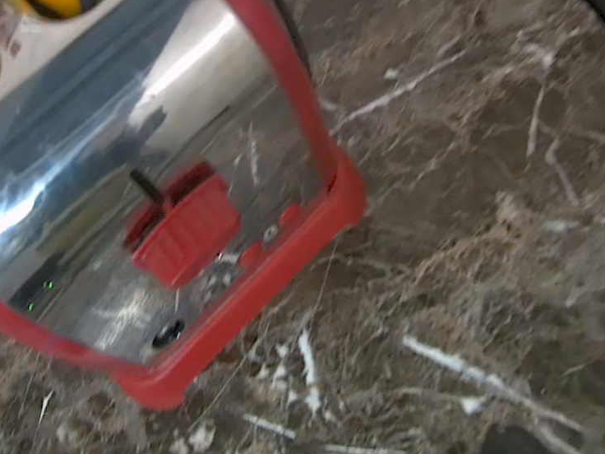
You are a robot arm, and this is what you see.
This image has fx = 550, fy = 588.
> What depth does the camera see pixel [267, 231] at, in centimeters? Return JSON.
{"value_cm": 28.7}
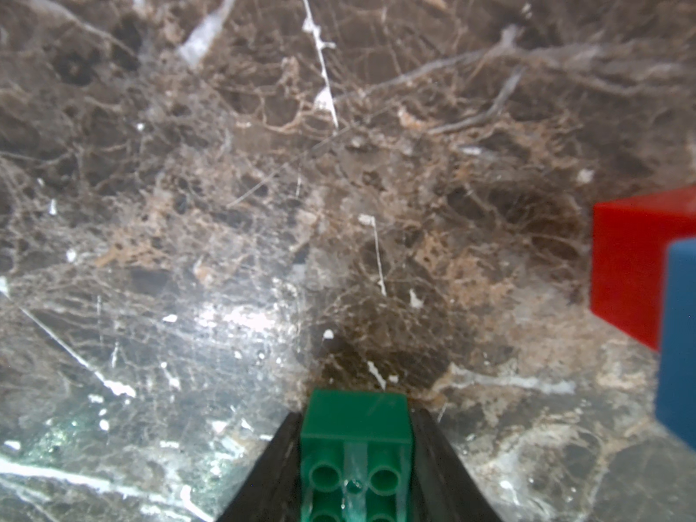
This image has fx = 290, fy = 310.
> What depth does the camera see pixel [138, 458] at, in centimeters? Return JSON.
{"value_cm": 11.3}
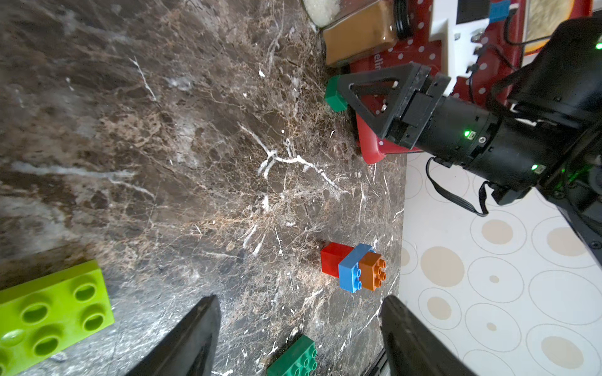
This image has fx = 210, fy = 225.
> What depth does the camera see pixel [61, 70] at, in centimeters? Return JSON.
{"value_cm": 11.2}
